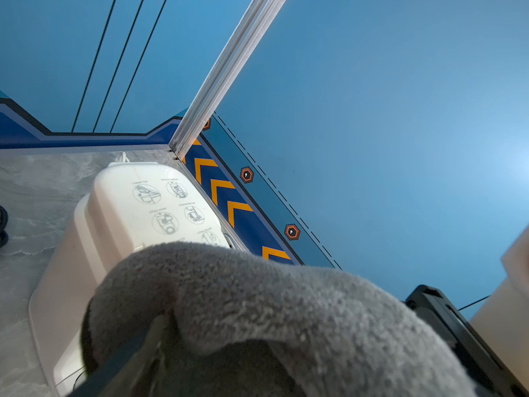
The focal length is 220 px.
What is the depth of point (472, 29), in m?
0.403
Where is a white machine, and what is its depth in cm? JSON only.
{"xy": [143, 206], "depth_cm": 20.5}
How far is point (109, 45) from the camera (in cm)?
38.2
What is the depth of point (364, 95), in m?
0.492
